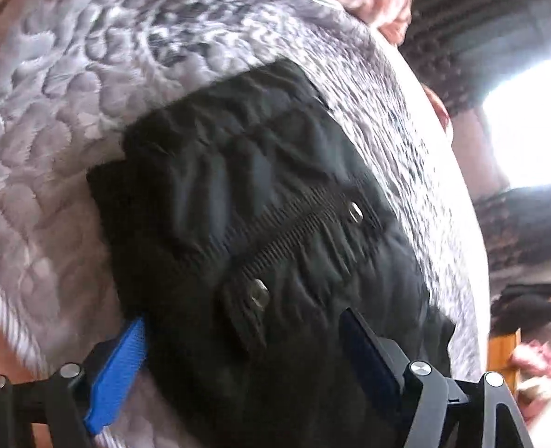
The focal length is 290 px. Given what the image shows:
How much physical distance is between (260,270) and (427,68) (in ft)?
10.484

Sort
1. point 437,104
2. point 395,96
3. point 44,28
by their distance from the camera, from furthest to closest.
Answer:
point 437,104, point 395,96, point 44,28

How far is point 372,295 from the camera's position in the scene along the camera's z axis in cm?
15.1

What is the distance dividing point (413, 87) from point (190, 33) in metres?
1.017

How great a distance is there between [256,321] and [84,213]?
0.274 feet

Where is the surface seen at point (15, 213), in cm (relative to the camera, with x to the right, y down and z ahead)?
(-10.0, -0.5, 7.7)

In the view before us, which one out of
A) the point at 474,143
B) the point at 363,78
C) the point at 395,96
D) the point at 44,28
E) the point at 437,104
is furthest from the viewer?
the point at 474,143

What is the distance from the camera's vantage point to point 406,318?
0.176m

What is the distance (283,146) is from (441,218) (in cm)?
49.1

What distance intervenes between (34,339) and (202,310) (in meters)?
0.070

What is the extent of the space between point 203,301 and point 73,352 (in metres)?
0.058

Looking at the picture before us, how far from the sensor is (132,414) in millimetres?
89

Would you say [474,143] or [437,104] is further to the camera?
[474,143]

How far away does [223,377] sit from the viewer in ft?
0.322

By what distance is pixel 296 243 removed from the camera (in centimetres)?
12.1

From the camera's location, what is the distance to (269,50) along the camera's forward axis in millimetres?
218

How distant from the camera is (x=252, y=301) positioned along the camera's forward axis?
0.105m

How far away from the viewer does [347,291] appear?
5.41 inches

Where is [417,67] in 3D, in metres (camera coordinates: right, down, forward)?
(1.521, -1.623, 2.392)

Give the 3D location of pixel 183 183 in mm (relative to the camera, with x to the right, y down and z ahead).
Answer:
(-34, -15, 101)

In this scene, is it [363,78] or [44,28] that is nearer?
[44,28]

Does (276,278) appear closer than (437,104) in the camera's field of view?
Yes

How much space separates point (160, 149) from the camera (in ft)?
0.338
